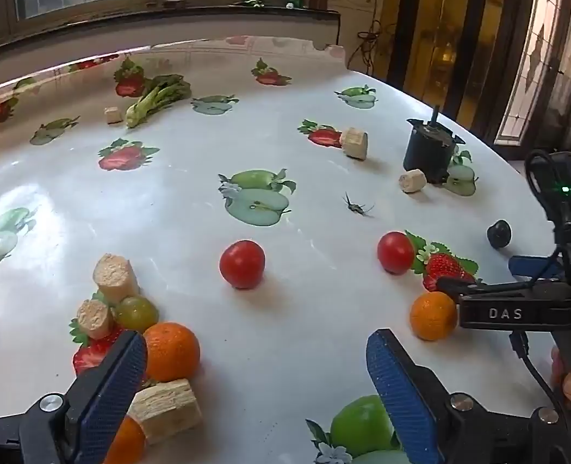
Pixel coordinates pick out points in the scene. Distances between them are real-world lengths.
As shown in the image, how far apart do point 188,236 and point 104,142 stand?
19.4 cm

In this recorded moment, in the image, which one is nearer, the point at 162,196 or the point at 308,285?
the point at 308,285

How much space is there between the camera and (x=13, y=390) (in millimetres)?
134

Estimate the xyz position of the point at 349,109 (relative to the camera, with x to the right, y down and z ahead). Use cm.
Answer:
(10.4, -19.3, 49.9)

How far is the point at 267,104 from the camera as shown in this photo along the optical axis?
46.1 cm

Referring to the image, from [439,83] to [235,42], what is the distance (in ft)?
3.543

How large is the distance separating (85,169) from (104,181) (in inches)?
1.42

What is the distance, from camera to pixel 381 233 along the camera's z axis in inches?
11.28

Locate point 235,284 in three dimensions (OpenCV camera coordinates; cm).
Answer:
(-3.2, 3.4, 21.5)

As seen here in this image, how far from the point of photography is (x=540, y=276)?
18.5 centimetres

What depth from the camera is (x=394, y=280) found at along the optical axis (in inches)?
9.78

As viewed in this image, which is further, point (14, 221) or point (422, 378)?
point (14, 221)

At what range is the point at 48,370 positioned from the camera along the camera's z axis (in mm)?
151

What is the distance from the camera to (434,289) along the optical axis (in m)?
0.244

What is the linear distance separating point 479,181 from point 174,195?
34.9 cm

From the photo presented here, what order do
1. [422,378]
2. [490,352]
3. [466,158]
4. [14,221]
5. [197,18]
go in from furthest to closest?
[197,18] → [466,158] → [14,221] → [490,352] → [422,378]

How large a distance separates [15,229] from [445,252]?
0.387 m

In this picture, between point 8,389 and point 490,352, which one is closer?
point 8,389

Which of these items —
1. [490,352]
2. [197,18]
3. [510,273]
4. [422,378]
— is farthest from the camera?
[197,18]

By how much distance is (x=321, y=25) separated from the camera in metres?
1.231

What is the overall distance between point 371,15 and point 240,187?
1438 millimetres

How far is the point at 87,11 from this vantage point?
0.896 metres

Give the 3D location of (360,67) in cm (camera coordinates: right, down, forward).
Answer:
(37.1, -78.6, 144.9)
